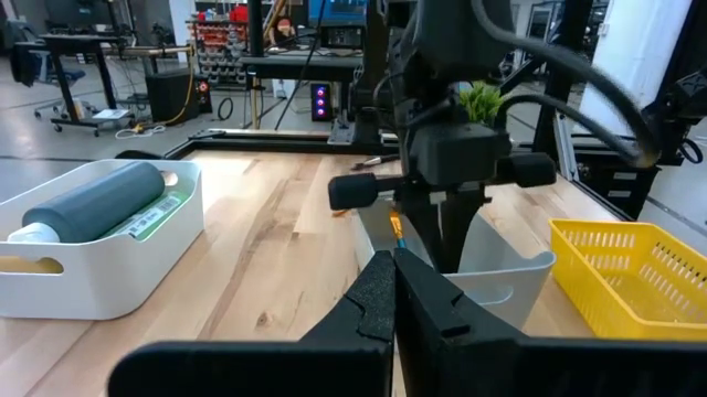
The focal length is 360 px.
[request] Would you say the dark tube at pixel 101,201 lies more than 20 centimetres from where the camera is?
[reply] Yes
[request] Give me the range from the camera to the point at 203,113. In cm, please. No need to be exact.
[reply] ~369 centimetres
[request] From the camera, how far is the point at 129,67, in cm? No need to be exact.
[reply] ~386 centimetres
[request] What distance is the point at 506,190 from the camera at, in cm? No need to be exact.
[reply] ~59 centimetres
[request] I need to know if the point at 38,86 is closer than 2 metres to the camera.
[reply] No
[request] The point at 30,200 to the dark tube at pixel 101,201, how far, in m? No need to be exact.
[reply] ~0.09 metres
